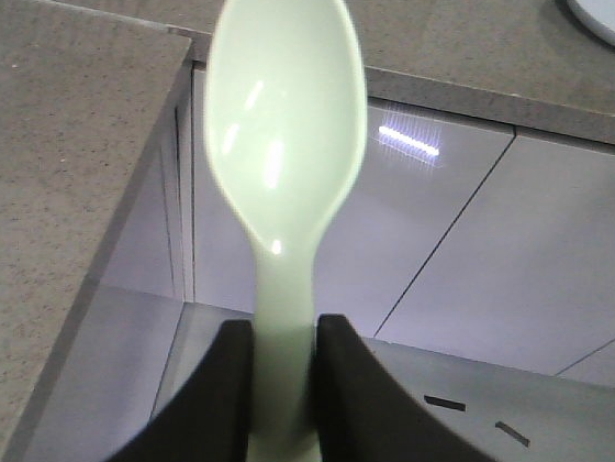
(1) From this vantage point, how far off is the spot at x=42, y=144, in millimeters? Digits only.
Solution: 476
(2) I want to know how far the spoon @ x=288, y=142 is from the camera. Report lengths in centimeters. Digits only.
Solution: 13.6
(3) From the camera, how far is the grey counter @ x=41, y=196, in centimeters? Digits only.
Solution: 44.7
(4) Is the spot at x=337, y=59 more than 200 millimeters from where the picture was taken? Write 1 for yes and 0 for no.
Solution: 0
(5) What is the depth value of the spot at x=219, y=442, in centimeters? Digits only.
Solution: 7.2
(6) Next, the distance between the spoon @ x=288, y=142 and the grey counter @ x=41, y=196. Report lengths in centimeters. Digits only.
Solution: 38.0
